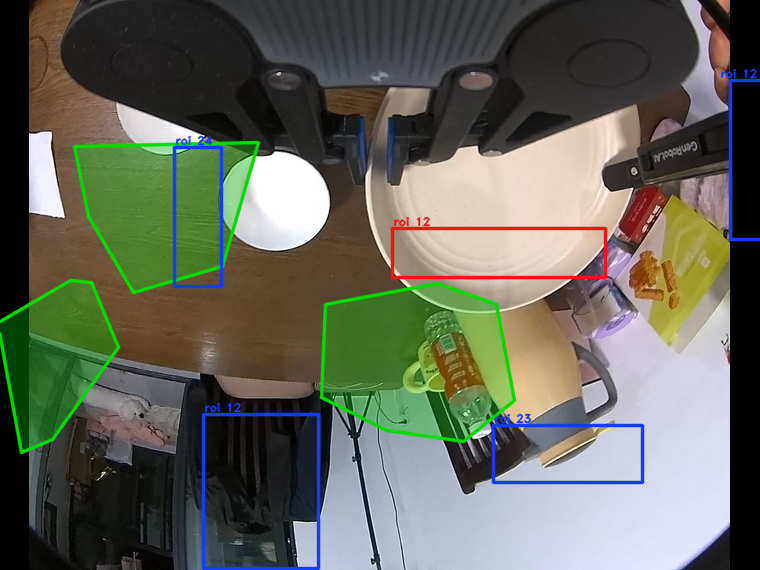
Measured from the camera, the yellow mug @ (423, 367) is 58.6 cm away.
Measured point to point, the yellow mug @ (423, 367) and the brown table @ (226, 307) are 36.9 cm apart.
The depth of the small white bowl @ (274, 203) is 35.9 cm.
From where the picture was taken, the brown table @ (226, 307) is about 47.1 cm away.
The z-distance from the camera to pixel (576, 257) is 20.2 cm.
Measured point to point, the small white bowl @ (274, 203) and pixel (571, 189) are 30.3 cm apart.
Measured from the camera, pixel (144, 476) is 224.7 cm away.
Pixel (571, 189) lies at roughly 18.9 cm from the camera.
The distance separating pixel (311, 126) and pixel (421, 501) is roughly 167.9 cm.
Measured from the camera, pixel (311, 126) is 7.4 cm away.
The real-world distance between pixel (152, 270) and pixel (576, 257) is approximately 52.2 cm.
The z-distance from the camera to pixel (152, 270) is 40.3 cm.
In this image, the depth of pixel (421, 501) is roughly 121.3 cm.
